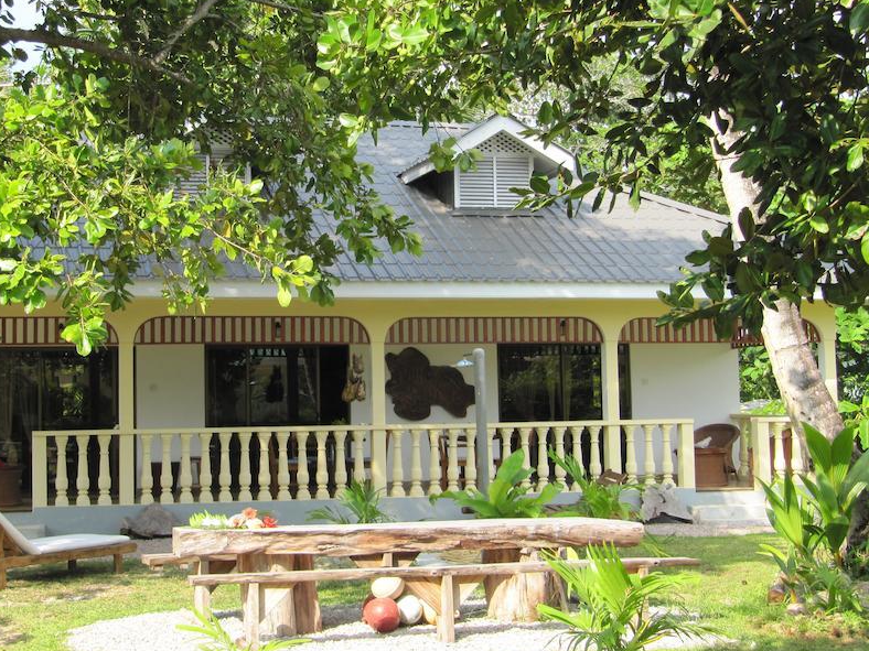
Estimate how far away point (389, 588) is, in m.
8.594
